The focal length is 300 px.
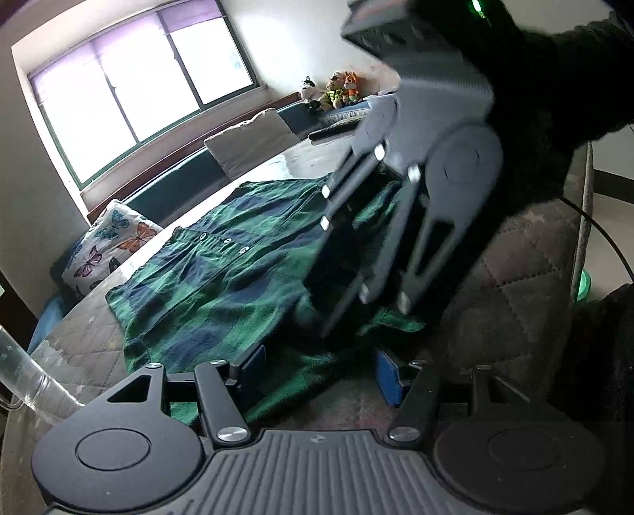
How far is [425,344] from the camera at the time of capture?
0.17m

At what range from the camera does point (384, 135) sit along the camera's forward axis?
0.16 meters

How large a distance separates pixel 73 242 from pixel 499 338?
7.304ft

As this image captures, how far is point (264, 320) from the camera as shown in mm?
211

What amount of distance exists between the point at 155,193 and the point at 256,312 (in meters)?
1.84

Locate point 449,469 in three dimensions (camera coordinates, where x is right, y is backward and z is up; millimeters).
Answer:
(25, -44, -36)

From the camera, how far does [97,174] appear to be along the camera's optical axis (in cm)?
194.6

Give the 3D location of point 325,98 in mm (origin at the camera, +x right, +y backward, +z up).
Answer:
(50, -2018, 1414)

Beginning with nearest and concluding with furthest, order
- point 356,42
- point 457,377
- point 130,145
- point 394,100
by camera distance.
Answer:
point 457,377
point 356,42
point 394,100
point 130,145

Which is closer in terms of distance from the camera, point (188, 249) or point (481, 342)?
point (481, 342)

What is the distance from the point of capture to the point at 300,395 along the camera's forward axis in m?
0.16

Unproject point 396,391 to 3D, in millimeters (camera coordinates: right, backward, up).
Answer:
(31, -108, -45)

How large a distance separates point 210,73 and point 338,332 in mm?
3130

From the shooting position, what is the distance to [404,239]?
0.13 m

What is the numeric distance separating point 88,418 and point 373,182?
0.589ft

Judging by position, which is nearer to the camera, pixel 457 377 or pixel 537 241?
pixel 457 377

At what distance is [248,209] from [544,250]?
1.356ft

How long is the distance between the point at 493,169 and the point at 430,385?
0.265 feet

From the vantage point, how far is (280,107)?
214.1cm

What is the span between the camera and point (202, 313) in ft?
0.83

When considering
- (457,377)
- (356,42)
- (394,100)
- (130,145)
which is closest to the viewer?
(457,377)

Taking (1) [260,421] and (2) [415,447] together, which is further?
(1) [260,421]

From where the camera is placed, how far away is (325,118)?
208.3 centimetres
